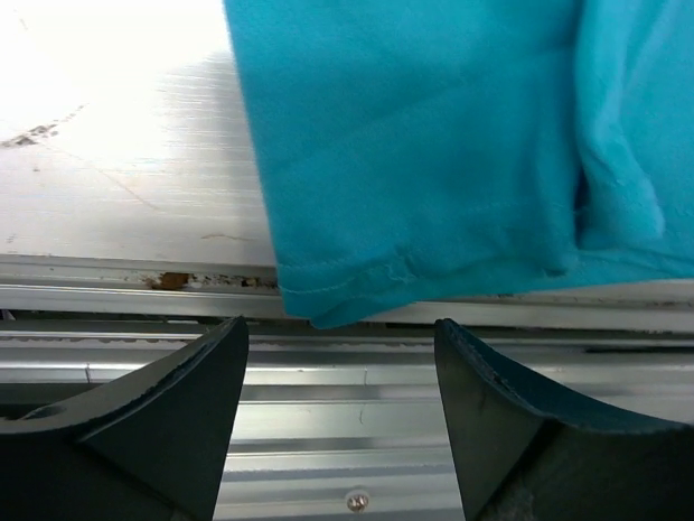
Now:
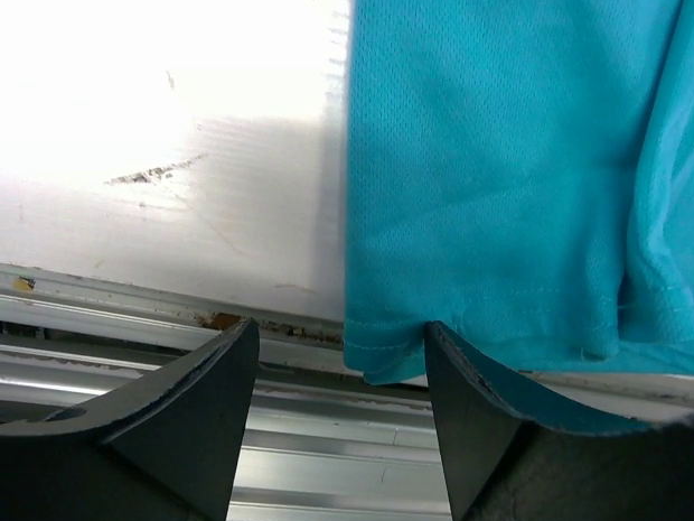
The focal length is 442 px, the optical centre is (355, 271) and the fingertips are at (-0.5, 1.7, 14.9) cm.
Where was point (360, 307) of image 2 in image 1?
[291, 250]
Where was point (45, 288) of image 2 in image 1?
out of view
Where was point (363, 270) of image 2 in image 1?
[286, 208]
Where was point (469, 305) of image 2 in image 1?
[415, 232]
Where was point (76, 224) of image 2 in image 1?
out of view
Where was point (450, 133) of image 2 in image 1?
[355, 36]
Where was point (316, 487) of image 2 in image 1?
[294, 433]
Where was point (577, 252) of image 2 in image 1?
[526, 156]
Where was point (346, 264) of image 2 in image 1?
[266, 205]
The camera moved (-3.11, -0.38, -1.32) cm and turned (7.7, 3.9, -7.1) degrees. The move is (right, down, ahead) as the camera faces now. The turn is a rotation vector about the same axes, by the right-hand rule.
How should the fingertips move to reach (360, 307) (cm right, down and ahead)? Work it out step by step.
Same point in image 1: (291, 250)
Lens distortion: small
Without the rotation = (291, 250) rotated by (-7.7, -3.9, 7.1) degrees = (259, 300)
Shift in x = 259 - 360 = -101 px
Pixels from centre = 259 - 355 = -96 px
Depth = (focal length * move right - pixels from centre * move ahead) / shift = (442 * (-3.11) - (-96) * (-1.32)) / (-101) = (-1374.62 - 126.72) / (-101) = -1501.34 / (-101) = 14.9 cm
Right of the camera = (x - centre x) * depth / focal length = (360 - 355) * 14.9 / 442 = 0.2 cm
Down from the camera = (y - centre y) * depth / focal length = (307 - 271) * 14.9 / 442 = 1.2 cm
Offset = (right, down, depth) - fingertips = (0.2, 1.2, 14.9) - (-0.5, 1.7, 14.9) = (0.7, -0.5, 0.0) cm
Between the fingers? yes
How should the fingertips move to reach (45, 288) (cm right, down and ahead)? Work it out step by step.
Same point in image 1: out of view, so can't triangulate
Depth by eye ~ 15.2 cm
Right of the camera = (x - centre x) * depth / focal length = (45 - 355) * 15.2 / 442 = -10.7 cm
Down from the camera = (y - centre y) * depth / focal length = (288 - 271) * 15.2 / 442 = 0.6 cm
Offset = (right, down, depth) - fingertips = (-10.7, 0.6, 15.2) - (-0.5, 1.7, 14.9) = (-10.2, -1.1, 0.3) cm
Between the fingers? no
